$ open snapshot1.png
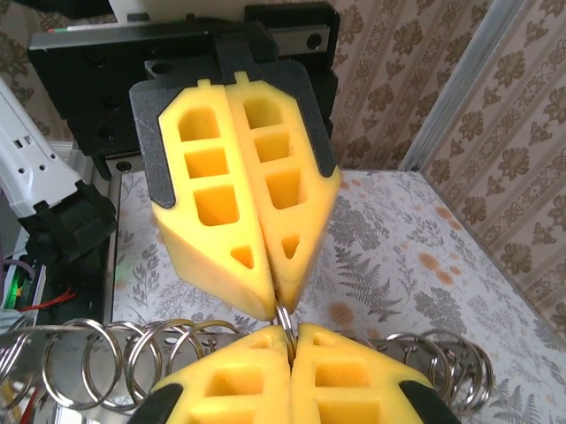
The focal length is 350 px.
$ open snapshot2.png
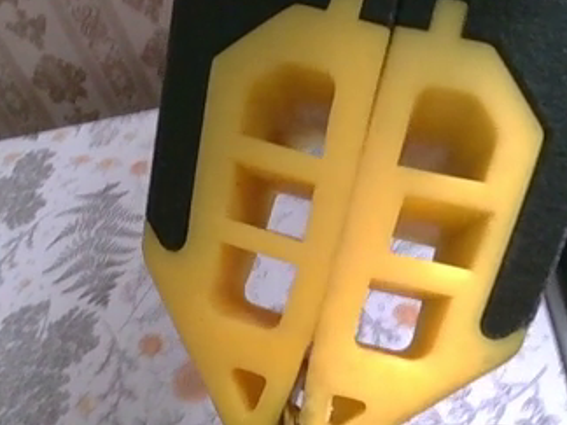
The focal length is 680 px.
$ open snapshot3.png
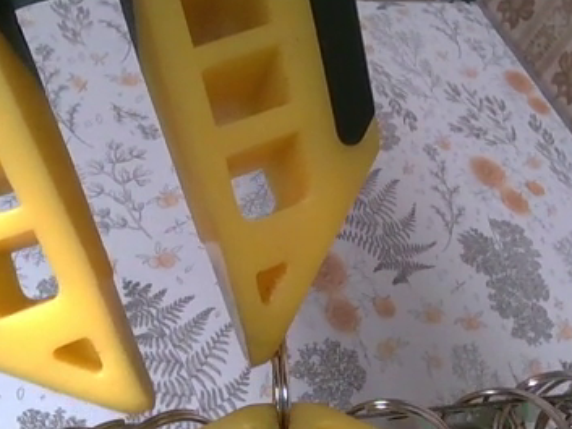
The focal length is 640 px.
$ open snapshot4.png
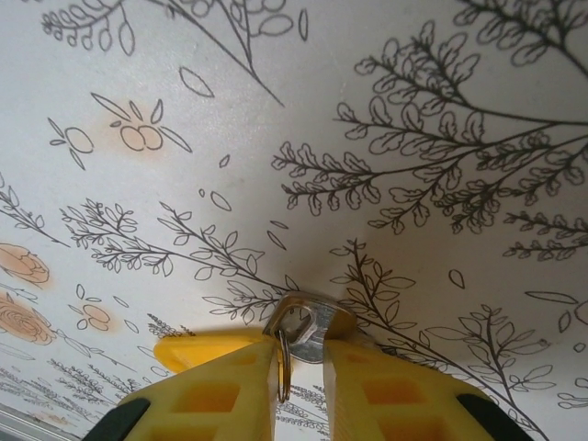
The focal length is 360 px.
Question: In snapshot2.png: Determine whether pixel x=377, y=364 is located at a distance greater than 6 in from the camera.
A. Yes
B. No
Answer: B.

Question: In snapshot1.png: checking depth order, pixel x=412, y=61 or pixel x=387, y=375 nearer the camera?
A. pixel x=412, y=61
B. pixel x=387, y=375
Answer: B.

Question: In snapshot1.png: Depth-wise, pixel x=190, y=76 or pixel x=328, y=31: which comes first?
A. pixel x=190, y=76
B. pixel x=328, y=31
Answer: A.

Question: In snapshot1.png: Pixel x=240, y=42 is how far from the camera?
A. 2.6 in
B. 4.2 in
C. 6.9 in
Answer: B.

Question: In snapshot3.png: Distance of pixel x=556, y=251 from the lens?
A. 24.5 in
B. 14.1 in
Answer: A.

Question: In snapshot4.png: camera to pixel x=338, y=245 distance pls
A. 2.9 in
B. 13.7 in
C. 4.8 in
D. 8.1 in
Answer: A.

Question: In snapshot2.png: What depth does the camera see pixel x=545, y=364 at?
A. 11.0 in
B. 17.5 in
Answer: B.

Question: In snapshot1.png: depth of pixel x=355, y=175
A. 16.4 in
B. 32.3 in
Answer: B.

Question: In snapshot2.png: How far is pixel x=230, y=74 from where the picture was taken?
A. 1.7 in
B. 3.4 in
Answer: B.

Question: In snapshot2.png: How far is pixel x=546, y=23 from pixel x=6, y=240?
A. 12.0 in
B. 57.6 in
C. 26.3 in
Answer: C.

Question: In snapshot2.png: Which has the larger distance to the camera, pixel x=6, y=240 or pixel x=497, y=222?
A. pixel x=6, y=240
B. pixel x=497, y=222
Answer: A.

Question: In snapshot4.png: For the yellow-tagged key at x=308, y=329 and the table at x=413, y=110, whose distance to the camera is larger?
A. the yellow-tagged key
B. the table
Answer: A.

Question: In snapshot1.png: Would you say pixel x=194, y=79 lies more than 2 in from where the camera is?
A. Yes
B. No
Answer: A.

